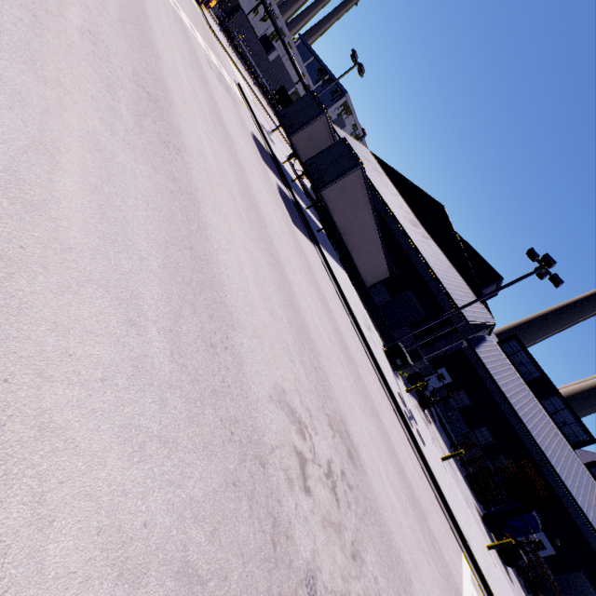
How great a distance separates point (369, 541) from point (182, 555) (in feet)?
14.0

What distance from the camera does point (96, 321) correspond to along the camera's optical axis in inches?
116

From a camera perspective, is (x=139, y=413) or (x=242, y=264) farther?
(x=242, y=264)

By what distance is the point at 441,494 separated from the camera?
1181 cm

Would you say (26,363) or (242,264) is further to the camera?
(242,264)

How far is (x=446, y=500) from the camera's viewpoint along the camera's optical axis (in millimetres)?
11695

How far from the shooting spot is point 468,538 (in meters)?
11.6

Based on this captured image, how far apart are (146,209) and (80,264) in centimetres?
188

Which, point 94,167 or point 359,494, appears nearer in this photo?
point 94,167

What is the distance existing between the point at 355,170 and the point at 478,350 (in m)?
18.6

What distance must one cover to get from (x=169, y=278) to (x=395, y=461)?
29.2 feet

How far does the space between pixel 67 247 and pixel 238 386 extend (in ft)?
8.92

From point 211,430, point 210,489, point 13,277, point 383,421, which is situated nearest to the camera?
point 13,277

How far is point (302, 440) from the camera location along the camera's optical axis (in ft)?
17.0

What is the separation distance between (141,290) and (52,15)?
18.5 ft

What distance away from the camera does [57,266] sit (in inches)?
114

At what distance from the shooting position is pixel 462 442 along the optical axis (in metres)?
25.5

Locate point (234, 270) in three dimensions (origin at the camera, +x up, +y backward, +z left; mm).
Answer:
(583, -6324, 1354)

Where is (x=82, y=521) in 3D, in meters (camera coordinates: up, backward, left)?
(-1.56, -2.08, 1.51)

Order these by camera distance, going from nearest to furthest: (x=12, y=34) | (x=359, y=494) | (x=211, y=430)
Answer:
(x=211, y=430)
(x=12, y=34)
(x=359, y=494)

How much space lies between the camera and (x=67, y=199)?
135 inches

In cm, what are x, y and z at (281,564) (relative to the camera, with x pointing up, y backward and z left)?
(-304, -340, 19)

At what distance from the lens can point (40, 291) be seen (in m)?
2.64
